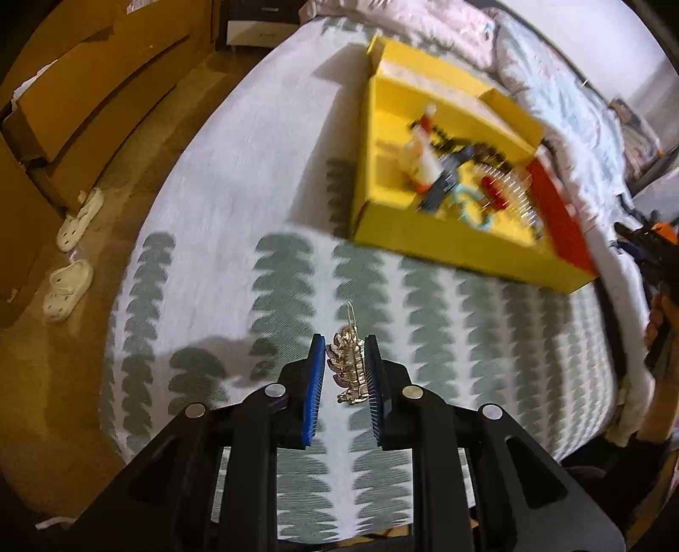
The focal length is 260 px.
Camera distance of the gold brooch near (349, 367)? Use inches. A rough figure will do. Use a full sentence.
Seen from the camera, the gold brooch near (349, 367) lies at a depth of 5 in.
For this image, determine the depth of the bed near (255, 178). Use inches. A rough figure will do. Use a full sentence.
The z-distance from the camera to the bed near (255, 178) is 9 in.
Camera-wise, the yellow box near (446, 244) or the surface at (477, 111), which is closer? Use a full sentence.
Of the yellow box near (446, 244) and the surface at (477, 111), the lower depth value goes to the yellow box near (446, 244).
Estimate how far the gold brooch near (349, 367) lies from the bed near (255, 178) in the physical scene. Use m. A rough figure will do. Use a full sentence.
A string stretched from the bed near (255, 178) to the gold brooch near (349, 367) would measure 0.19 m.
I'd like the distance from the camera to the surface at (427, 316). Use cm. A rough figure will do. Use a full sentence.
The range from the camera to the surface at (427, 316) is 23 cm.
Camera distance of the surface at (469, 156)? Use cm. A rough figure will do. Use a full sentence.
From the viewpoint of this photo, the surface at (469, 156) is 29 cm away.
